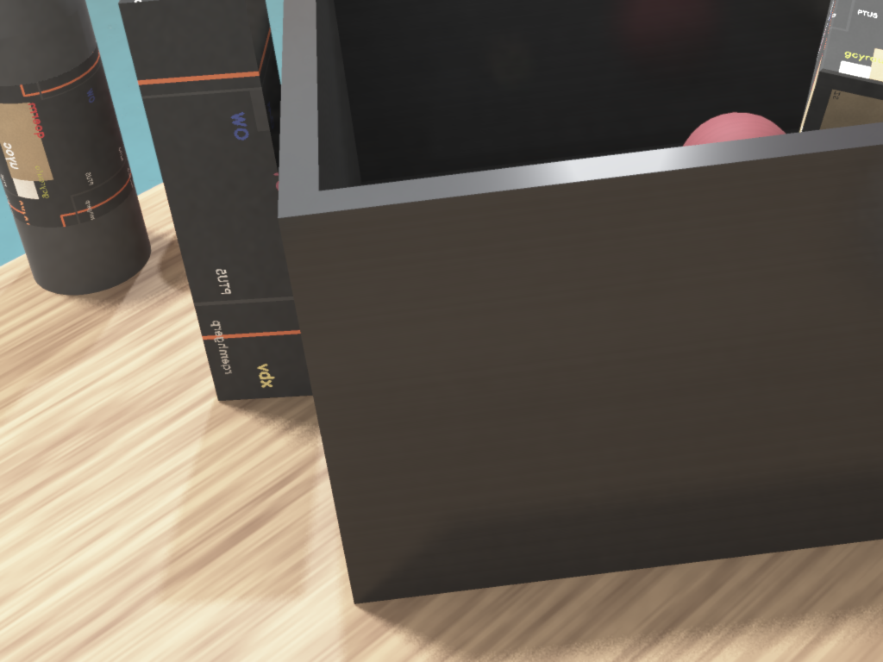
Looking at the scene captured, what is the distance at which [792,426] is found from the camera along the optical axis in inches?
19.26

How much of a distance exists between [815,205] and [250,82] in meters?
0.21

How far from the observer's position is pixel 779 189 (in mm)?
430

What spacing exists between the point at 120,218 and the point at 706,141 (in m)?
0.28

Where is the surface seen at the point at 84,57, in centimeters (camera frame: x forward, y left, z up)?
(64.3, 16.0, 12.3)

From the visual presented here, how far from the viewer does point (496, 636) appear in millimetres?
509

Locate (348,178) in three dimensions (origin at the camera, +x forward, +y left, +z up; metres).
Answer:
(0.624, 0.040, 0.066)

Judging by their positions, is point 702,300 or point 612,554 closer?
point 702,300

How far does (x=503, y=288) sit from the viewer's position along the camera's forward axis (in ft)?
1.46

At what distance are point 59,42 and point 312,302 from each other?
25.4cm

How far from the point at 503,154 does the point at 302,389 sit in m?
0.20

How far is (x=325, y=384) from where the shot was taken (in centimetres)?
46.2

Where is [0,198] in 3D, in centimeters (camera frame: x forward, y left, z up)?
(262.7, 80.7, 24.2)

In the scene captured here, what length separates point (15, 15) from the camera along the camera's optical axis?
615mm

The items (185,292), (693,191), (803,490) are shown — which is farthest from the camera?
(185,292)

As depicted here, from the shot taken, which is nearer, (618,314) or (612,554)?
(618,314)

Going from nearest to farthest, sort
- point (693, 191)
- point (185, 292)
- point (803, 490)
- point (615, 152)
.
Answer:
1. point (693, 191)
2. point (803, 490)
3. point (185, 292)
4. point (615, 152)

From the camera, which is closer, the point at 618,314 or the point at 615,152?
the point at 618,314

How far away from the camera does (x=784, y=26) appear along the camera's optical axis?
716mm

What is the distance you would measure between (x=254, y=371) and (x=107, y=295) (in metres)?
0.12

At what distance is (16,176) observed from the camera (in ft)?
2.18

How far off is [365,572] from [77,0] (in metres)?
0.29

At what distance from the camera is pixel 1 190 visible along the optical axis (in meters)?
2.65
